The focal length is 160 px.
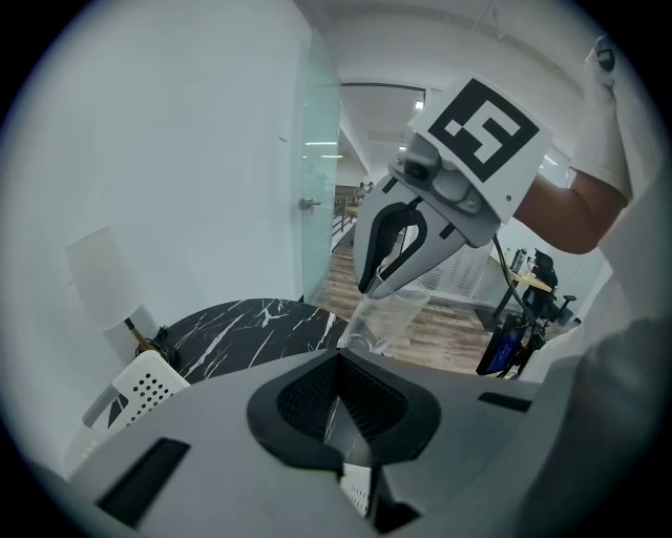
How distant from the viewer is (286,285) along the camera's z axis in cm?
116.8

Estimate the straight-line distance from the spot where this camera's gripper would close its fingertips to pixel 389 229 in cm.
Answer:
11.2

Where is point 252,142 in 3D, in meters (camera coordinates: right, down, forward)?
(-0.407, -0.618, 0.588)

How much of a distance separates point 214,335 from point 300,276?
1003mm

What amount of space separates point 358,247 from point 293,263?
1132mm

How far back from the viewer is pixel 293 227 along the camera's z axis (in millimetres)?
1133

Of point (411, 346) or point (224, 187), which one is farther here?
point (411, 346)

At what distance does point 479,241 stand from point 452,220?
26 millimetres

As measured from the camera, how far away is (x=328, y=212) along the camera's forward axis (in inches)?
61.94

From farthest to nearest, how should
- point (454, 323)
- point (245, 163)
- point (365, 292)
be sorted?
1. point (454, 323)
2. point (245, 163)
3. point (365, 292)

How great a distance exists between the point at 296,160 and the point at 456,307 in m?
2.41

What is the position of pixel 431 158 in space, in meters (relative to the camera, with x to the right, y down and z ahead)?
(0.061, -0.073, 0.081)

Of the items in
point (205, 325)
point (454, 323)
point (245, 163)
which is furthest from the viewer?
point (454, 323)

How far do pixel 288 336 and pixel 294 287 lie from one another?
88.2cm

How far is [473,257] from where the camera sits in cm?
163.3

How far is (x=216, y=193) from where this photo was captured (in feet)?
1.66

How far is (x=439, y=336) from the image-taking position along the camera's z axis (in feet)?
4.54

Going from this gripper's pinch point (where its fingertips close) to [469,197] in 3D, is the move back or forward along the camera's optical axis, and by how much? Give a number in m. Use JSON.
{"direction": "back", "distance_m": 0.024}

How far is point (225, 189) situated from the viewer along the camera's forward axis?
0.54 meters

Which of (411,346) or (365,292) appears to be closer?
(365,292)

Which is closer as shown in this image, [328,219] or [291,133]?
[291,133]

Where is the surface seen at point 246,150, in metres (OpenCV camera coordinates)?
(-0.421, -0.555, 0.573)

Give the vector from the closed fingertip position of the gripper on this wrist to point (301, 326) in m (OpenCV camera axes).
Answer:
(-0.121, 0.130, 0.380)

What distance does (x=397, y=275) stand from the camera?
0.452 feet

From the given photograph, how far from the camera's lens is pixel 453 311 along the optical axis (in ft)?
5.62

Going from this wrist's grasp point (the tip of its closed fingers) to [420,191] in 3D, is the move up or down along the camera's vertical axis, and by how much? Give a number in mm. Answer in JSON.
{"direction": "up", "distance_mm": 117}

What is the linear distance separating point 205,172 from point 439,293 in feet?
8.19
